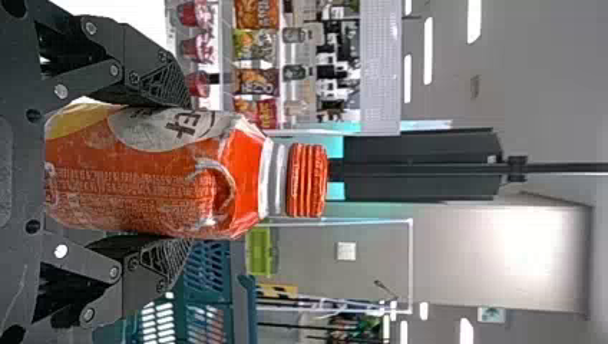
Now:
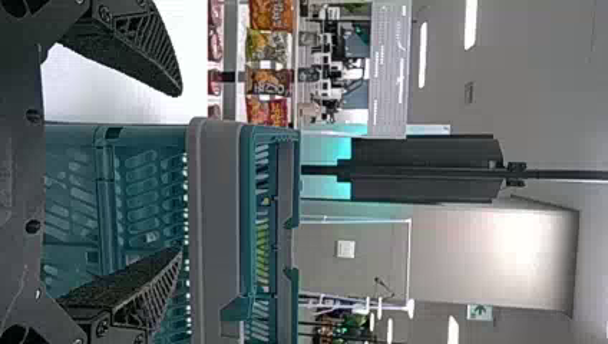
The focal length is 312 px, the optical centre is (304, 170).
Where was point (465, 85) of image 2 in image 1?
[471, 79]
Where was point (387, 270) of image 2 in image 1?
[390, 272]
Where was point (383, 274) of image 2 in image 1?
[384, 277]
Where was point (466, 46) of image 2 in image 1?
[469, 40]
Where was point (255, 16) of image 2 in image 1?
[241, 15]
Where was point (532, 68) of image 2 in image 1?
[538, 58]
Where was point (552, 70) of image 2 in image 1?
[559, 60]
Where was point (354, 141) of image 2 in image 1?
[347, 139]
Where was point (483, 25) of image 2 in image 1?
[487, 17]
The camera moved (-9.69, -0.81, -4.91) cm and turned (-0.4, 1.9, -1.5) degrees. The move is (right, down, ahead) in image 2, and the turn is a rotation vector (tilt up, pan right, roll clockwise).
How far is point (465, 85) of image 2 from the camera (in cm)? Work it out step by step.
Same point in image 1: (471, 79)
Lens distortion: small
Without the rotation = (471, 79) rotated by (0.4, -1.9, 1.5) degrees = (461, 82)
Shift in x = 461 - 465 = -4 px, too small to triangulate
Depth ~ 390.3 cm
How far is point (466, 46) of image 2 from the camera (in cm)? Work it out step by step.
Same point in image 1: (469, 40)
Lens distortion: small
Without the rotation = (469, 40) rotated by (0.4, -1.9, 1.5) degrees = (460, 44)
Shift in x = 460 - 466 = -6 px, too small to triangulate
Depth ~ 395.1 cm
